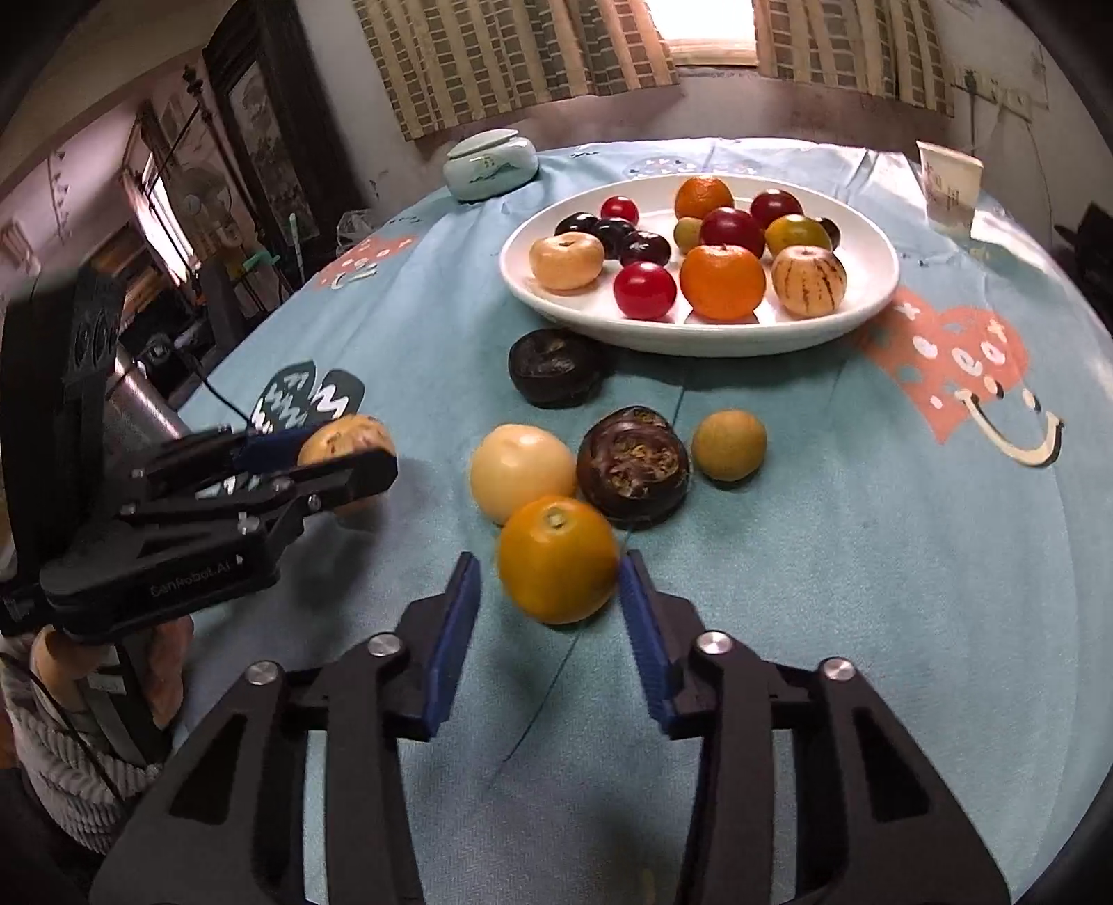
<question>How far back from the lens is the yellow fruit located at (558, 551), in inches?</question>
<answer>About 4.4 in</answer>
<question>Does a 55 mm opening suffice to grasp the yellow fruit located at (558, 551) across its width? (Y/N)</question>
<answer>Y</answer>
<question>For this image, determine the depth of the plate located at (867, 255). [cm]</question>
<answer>About 19.2 cm</answer>
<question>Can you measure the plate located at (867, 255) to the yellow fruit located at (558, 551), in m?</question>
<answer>About 0.260 m</answer>
